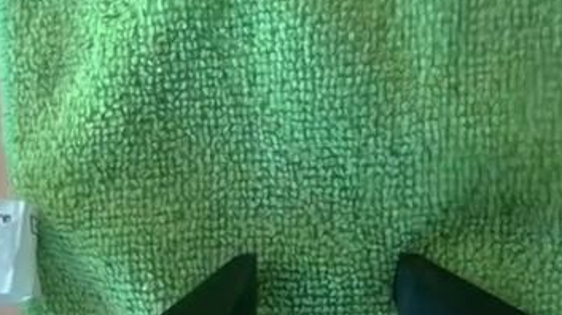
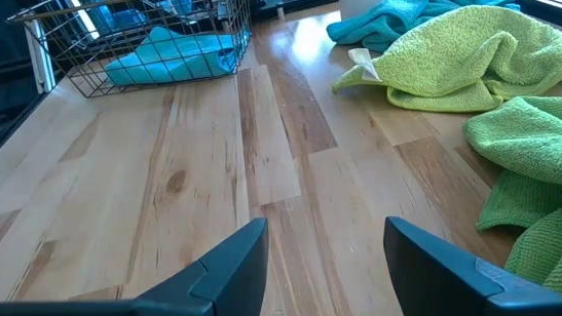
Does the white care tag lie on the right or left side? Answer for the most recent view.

right

